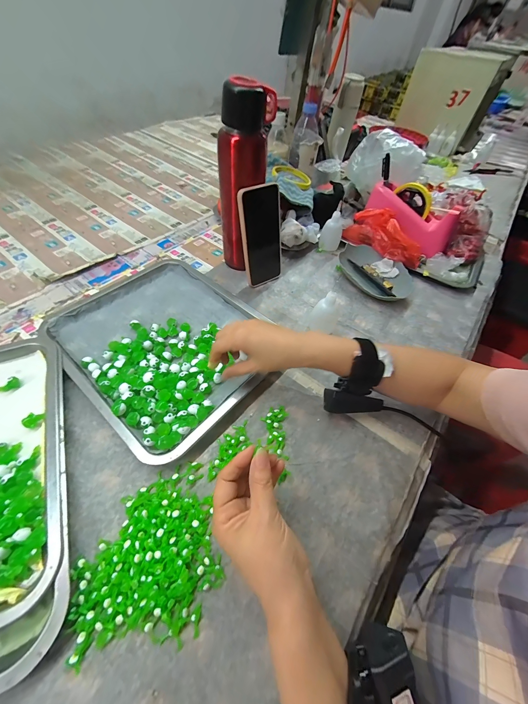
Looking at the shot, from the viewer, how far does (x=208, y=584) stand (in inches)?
9.81

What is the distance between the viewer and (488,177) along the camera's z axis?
0.919 metres

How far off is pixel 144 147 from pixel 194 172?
0.226 m

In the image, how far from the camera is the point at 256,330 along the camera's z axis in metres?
0.307

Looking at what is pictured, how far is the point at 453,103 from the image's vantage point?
972 millimetres

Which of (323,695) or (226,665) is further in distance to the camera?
(226,665)

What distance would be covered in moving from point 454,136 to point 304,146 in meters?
0.818

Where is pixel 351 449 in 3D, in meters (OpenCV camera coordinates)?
(0.112, 0.124, 0.335)

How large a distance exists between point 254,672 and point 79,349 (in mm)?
417

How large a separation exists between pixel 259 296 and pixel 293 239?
0.154 meters

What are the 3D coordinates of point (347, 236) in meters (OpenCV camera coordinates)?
(0.188, -0.261, 0.594)

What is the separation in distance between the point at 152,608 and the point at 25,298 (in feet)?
1.603

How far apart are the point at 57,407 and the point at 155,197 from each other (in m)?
0.589

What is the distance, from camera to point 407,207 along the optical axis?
56.6cm

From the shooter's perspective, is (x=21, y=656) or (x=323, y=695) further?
(x=21, y=656)

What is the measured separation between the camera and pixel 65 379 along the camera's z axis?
0.356 metres

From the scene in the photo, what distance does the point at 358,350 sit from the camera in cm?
30.8

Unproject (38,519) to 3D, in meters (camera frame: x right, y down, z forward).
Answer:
(-0.221, 0.164, 0.258)

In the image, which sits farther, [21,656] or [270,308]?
[270,308]

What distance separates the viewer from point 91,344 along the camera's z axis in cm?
40.0

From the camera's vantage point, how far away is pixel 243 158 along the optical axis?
39.6 cm

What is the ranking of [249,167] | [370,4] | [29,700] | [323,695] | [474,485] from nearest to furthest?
[323,695] → [29,700] → [249,167] → [370,4] → [474,485]

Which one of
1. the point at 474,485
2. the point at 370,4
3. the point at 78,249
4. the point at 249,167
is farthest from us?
the point at 474,485
